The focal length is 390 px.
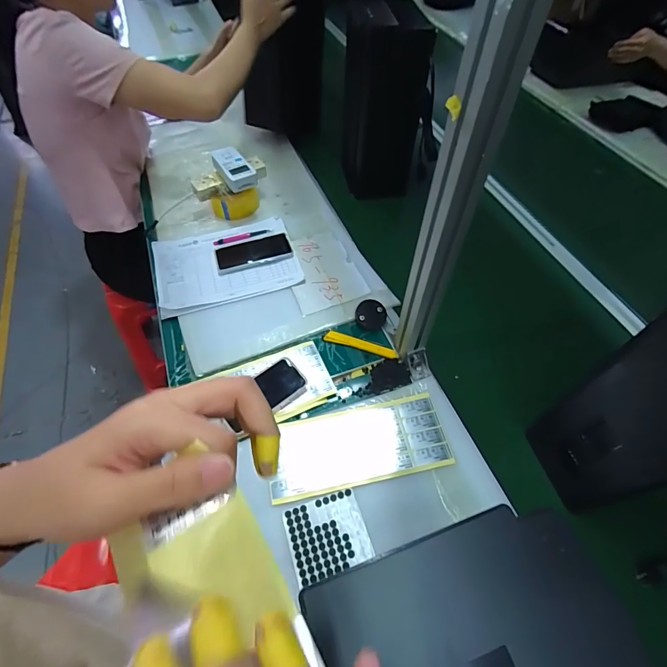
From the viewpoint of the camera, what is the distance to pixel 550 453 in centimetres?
54.8

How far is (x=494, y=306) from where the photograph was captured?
2.777ft

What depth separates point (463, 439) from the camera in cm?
63.3

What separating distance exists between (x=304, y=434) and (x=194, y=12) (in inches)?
86.80

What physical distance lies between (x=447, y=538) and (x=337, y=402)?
43.4 centimetres

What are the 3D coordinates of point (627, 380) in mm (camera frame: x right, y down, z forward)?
(328, 52, 431)

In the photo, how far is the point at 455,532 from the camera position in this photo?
0.229 metres

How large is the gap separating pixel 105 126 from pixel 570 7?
1466 millimetres

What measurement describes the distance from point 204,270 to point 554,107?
120.9cm

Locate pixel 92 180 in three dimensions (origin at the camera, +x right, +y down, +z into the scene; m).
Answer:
(-0.572, -0.363, 0.917)

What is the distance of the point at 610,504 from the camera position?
55.5cm

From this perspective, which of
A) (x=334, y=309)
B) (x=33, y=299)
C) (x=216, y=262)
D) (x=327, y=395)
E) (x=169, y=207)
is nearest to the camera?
(x=327, y=395)

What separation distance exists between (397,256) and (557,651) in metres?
1.105

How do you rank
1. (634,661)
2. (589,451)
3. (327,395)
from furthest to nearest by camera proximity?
(327,395) > (589,451) > (634,661)

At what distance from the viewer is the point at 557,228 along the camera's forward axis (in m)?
1.158

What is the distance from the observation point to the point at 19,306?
1.829 meters

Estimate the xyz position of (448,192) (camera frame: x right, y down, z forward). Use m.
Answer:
(0.127, -0.156, 0.426)

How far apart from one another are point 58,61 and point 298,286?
2.152 feet

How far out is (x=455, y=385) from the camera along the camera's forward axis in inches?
26.98

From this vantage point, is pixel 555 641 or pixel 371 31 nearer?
pixel 555 641

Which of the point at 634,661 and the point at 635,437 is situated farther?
the point at 635,437

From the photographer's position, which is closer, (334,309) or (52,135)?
(334,309)

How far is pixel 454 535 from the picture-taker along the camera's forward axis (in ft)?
0.750
